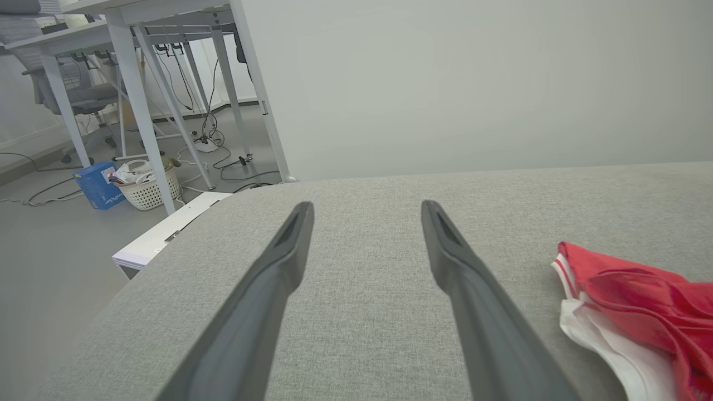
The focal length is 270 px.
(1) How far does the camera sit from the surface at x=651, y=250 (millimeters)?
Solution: 240 mm
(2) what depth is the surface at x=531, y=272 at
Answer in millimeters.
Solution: 241 mm
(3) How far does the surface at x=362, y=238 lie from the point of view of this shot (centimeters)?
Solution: 31.5 cm
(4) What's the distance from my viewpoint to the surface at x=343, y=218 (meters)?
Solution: 0.355 m
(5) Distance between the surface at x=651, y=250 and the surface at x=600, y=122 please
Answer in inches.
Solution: 17.5 in
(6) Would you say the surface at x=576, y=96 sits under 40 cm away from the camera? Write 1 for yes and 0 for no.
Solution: 0
